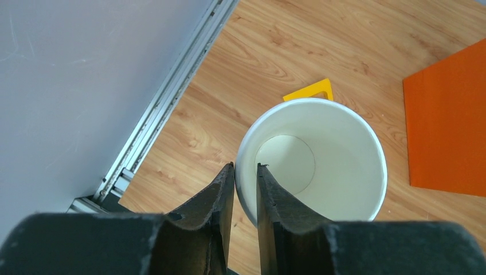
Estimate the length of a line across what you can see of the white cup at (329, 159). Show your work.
Physical size ~ 8.7 cm
Edge pixels: (235, 163), (384, 157)
Size in pixels = sqrt((384 - 235)**2 + (163 - 157)**2) = 149 px
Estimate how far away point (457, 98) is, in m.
0.359
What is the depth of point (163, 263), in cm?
3.1
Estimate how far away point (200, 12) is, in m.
0.513
